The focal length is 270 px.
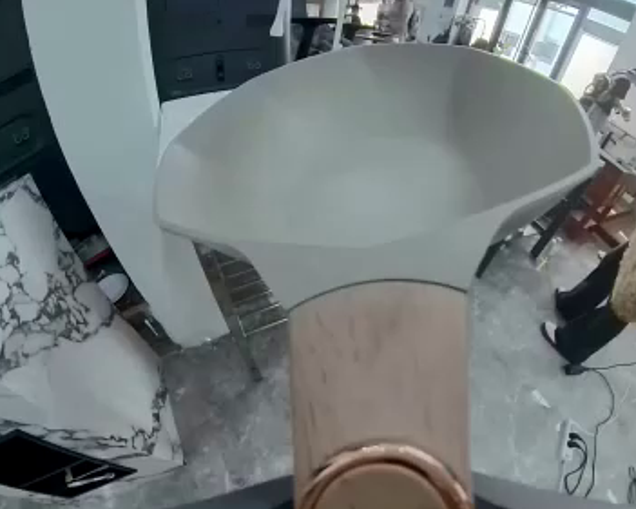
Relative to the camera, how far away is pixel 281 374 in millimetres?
986

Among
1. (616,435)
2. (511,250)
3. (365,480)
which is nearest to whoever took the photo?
(365,480)

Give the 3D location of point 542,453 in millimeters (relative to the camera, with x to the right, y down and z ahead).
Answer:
(880, 765, 653)

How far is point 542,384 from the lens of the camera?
88.6cm

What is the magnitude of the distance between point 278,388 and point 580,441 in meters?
1.350

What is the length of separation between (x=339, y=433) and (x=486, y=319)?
1.412 meters

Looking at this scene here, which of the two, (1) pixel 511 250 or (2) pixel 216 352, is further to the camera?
(1) pixel 511 250

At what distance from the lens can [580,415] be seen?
29.18 inches

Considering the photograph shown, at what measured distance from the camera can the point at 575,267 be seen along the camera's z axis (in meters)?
1.545

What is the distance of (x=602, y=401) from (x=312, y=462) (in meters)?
1.720

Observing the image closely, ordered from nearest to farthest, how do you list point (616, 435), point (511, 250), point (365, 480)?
point (365, 480) < point (616, 435) < point (511, 250)

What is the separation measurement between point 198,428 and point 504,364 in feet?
4.282

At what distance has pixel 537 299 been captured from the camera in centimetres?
128.1

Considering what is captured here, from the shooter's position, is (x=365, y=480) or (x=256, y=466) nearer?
(x=365, y=480)

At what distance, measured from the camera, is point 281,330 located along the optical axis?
1134 millimetres

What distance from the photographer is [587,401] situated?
2.589 feet

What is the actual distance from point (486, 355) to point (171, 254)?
1.283m

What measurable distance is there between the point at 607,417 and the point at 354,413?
1700 millimetres

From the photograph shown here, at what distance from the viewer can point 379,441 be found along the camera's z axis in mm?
50

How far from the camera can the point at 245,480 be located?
697 mm

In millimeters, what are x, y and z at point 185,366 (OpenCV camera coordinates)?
(-540, 412, 1008)

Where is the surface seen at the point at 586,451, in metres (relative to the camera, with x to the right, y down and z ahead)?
(1.149, 0.807, 0.609)
